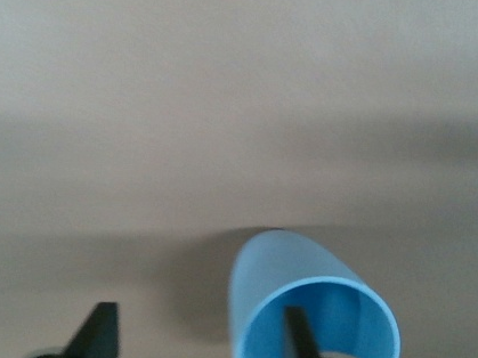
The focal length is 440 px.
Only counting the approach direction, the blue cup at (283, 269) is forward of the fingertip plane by 6 cm.
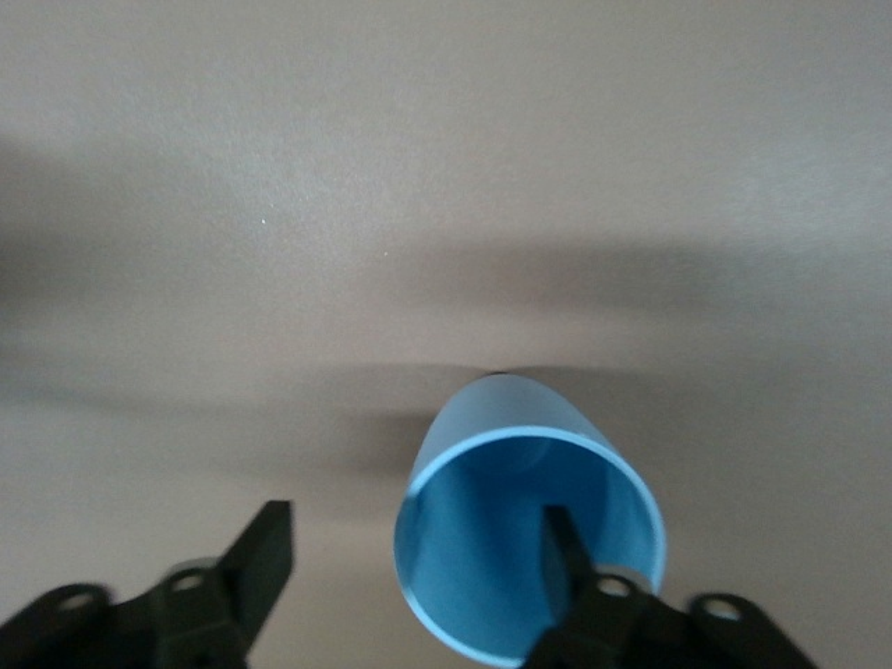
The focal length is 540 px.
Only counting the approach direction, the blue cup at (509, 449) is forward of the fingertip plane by 9 cm.
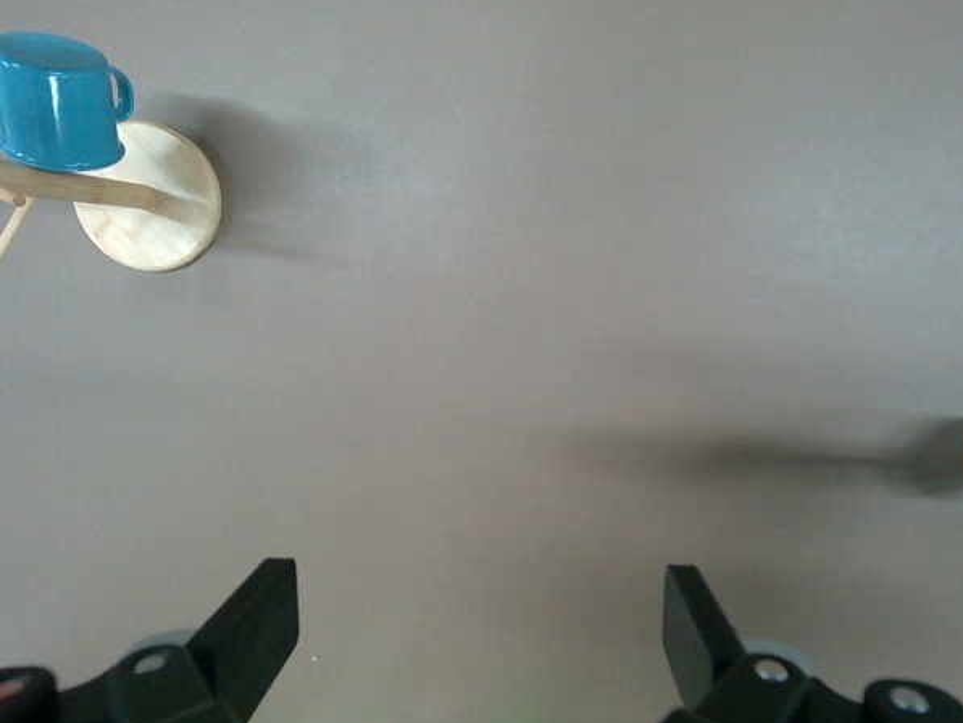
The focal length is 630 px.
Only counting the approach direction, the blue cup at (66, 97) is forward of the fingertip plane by 26 cm.
